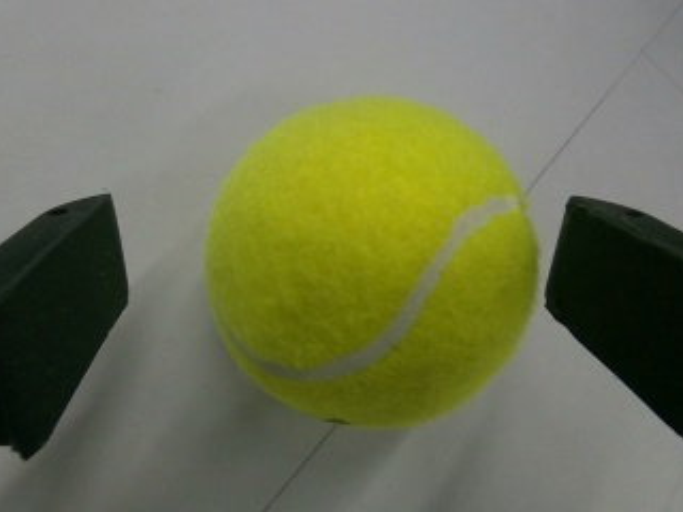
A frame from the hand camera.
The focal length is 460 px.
In this picture, how far from the camera is point 438,269 in inches? Answer: 2.7 inches
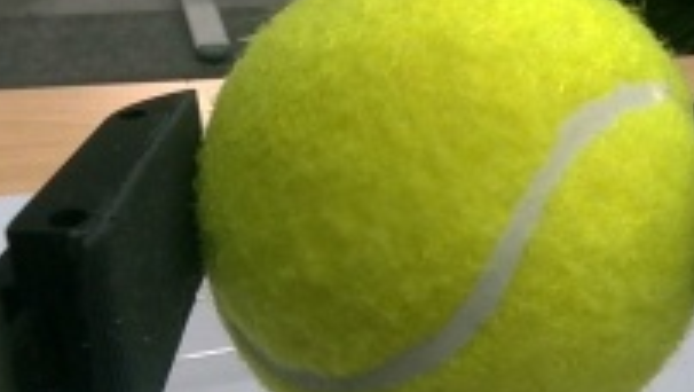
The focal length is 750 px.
In this picture, how far from the camera is the ball at 455,201 in inches? Answer: 3.2 inches
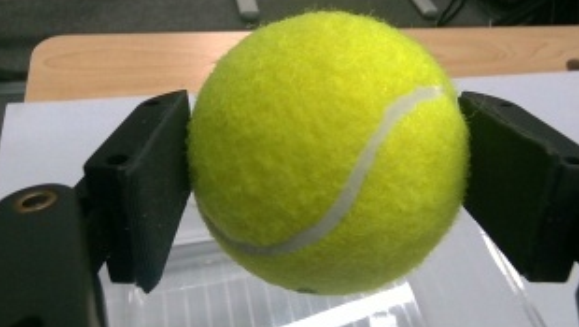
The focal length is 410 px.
In this picture, how far from the camera is point 202,322 in inches? Answer: 7.8 inches
